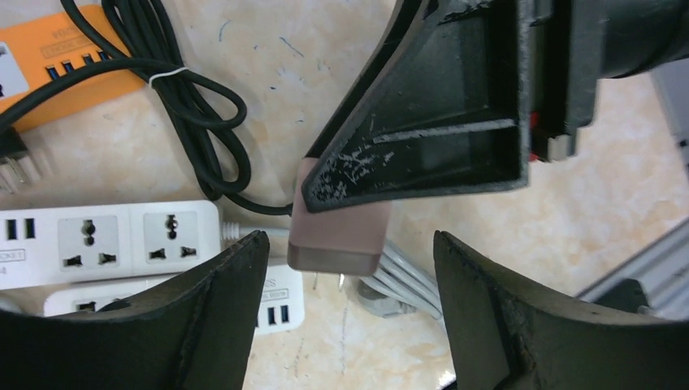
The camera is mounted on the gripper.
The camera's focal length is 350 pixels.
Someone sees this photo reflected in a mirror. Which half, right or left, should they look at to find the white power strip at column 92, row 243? right
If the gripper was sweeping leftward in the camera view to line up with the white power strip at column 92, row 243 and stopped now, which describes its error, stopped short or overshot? stopped short
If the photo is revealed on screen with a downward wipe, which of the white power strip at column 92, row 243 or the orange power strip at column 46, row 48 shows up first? the orange power strip
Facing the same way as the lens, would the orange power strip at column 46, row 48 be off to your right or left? left
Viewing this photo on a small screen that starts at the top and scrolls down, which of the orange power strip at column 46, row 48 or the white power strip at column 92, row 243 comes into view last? the white power strip
